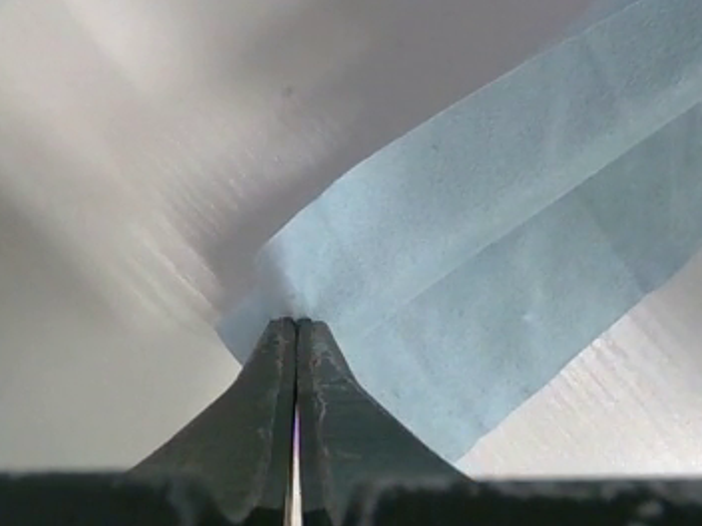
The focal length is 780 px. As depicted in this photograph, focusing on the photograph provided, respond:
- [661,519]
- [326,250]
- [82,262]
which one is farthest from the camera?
[82,262]

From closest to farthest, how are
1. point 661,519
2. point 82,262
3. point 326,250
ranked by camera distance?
point 661,519 < point 326,250 < point 82,262

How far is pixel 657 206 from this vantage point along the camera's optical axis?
0.190 meters

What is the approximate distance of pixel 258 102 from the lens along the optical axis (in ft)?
0.562

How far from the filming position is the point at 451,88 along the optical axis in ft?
0.589

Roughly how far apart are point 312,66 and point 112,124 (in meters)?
0.046

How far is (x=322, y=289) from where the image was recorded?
14.8 centimetres

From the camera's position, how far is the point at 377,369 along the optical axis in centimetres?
17.6

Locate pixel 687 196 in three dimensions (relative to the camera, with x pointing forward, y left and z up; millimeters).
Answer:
(192, -81, 16)

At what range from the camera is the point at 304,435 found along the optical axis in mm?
94

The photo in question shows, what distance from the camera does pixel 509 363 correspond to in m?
0.188

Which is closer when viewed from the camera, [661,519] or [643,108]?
[661,519]

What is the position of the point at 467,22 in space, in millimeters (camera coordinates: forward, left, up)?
(179, -27, 55)

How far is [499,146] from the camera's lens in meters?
0.152

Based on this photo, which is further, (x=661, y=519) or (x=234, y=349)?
(x=234, y=349)

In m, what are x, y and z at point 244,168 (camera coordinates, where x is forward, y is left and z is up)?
(0.172, 0.024, 0.021)

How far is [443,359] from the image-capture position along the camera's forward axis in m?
0.183

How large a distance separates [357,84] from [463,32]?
2.7 cm

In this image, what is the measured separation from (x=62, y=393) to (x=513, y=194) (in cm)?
10.6

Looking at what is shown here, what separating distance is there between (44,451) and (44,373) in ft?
0.058

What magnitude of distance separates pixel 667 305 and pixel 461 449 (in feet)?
0.204

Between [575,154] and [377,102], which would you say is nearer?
[575,154]

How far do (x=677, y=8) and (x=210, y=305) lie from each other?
0.112m
